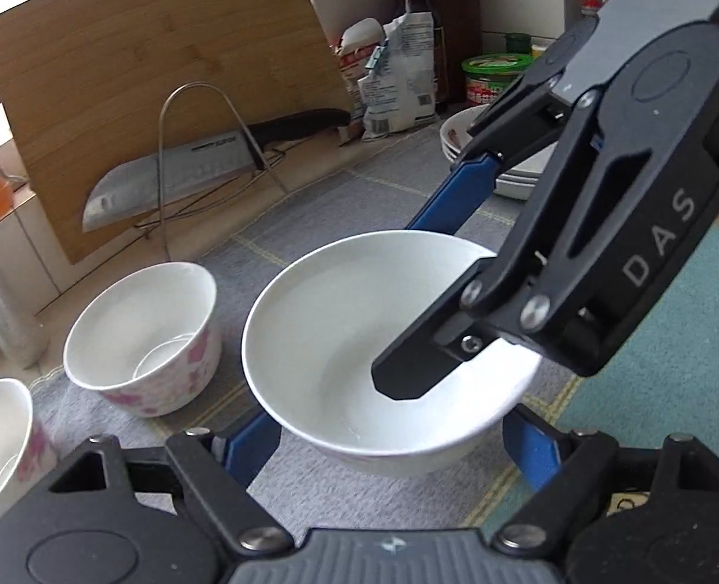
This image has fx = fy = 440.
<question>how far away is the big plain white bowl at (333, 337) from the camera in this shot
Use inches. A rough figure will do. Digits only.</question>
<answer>7</answer>
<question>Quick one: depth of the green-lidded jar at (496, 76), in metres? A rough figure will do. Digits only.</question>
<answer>0.51</answer>
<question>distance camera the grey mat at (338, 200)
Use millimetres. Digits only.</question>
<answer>430</answer>
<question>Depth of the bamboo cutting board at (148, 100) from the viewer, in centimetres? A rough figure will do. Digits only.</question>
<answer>35</answer>
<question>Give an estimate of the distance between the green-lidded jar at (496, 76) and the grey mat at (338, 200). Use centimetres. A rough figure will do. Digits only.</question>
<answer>28</answer>
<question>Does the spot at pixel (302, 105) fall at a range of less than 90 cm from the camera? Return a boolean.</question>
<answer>True</answer>
